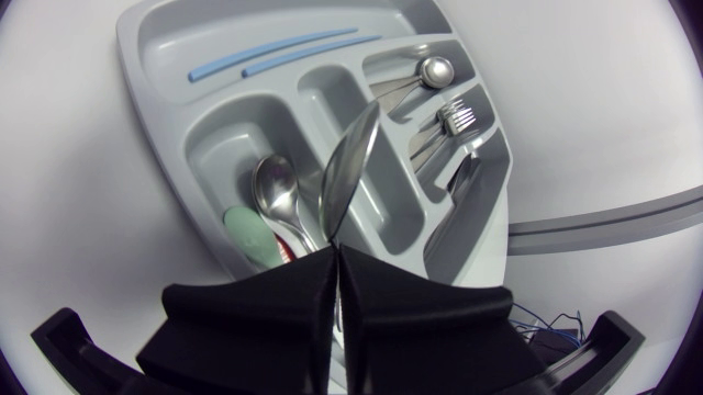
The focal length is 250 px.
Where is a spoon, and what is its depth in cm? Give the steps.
Position in the image: (275, 187)
Opposite edges: (259, 212), (297, 202)
Size in the image = √((297 − 259)² + (212 − 202)²) = 39 px
True size ≈ 2.2 cm
Depth = focal length × true size / size in the image = 250 × 2.2 / 39 = 14.1 cm
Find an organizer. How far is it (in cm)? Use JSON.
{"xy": [225, 120], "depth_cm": 12.0}
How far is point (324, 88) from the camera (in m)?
0.158
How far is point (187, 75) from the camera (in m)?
0.123
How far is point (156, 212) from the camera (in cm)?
10.7
